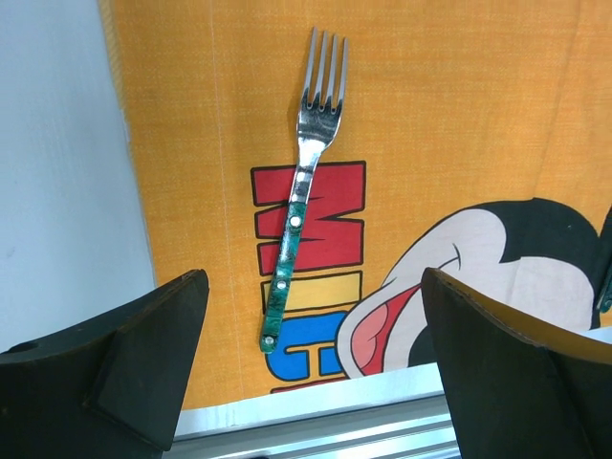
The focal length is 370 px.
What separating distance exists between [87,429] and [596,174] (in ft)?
1.190

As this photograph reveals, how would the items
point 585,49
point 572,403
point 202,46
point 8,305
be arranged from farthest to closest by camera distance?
point 585,49 → point 8,305 → point 202,46 → point 572,403

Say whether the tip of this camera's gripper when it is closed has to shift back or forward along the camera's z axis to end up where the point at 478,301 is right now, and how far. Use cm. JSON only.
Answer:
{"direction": "back", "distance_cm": 4.5}

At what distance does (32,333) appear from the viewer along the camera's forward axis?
0.753ft

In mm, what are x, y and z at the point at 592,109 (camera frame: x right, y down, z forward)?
(207, -89, 272)

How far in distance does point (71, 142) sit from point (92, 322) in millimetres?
147

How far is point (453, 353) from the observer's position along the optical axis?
11.4cm

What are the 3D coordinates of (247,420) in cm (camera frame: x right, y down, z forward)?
(-5.1, 15.3, 29.9)

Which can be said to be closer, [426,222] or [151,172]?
[151,172]

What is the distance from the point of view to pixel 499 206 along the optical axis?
284mm

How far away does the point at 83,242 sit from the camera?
8.59 inches

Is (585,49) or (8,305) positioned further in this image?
(585,49)

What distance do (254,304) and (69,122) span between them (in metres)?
0.155

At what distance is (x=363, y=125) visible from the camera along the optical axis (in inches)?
9.19

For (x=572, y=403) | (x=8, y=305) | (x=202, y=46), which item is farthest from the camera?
(x=8, y=305)

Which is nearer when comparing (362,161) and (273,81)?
(273,81)

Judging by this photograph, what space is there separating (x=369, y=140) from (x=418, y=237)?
0.085 metres

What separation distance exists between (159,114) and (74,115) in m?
0.043

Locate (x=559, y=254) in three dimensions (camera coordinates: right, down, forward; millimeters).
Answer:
(215, 21, 320)

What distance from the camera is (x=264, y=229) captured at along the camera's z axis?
0.797 ft

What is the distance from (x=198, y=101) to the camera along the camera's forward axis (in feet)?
0.675

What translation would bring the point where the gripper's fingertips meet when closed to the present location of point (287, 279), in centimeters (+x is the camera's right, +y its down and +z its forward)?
(-1.7, 1.5, 10.5)

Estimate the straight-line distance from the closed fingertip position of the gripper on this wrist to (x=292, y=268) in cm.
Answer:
10.3

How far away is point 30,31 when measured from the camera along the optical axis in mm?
178

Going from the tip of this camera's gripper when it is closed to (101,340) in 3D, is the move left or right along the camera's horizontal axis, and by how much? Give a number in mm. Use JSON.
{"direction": "left", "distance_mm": 45}

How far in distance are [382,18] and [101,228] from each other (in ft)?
0.670

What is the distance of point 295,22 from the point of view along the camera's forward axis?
0.204 meters
